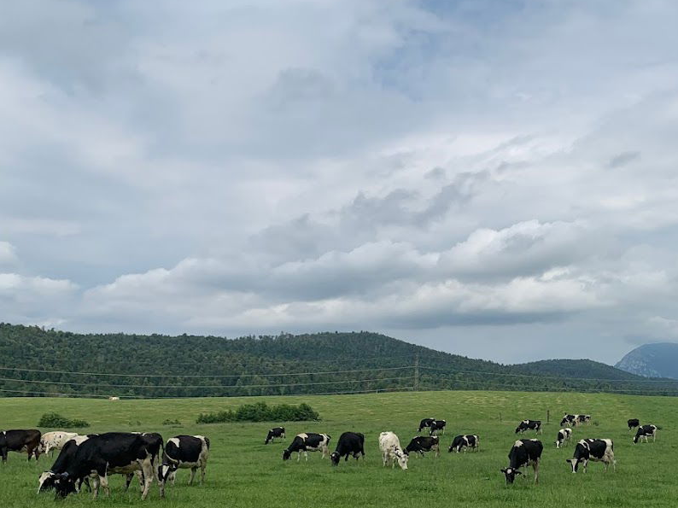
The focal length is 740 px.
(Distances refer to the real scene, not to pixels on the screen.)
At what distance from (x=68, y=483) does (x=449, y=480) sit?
47.2 feet

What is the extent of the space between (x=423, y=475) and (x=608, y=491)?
28.6 feet

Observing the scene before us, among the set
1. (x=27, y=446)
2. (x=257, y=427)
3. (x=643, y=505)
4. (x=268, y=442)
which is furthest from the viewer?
(x=257, y=427)

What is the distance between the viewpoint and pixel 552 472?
33165mm

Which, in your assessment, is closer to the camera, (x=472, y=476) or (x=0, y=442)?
(x=472, y=476)

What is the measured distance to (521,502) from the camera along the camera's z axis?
2344 cm

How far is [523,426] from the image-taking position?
5981 cm

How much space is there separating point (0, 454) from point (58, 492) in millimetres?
19658

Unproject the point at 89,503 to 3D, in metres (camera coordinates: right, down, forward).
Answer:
(-7.13, 7.29, 22.81)

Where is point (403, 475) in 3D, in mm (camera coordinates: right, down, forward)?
(2869, 9673, 32143)

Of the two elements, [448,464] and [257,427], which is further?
[257,427]

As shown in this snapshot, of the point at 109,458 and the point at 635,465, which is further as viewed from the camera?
the point at 635,465

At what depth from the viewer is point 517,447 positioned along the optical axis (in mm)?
30877

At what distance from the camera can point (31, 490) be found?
25.8 meters

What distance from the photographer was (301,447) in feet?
135

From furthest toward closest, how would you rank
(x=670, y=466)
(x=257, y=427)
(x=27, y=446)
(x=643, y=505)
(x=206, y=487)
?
(x=257, y=427)
(x=27, y=446)
(x=670, y=466)
(x=206, y=487)
(x=643, y=505)

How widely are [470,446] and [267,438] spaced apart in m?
14.2

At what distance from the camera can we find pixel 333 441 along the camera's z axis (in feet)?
169

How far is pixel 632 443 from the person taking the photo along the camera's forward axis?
170ft

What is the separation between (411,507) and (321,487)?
6156 mm

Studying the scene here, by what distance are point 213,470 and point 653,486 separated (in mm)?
19174

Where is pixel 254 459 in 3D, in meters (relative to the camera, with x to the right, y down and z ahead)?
(-4.30, 10.88, 40.04)

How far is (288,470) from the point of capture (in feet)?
111
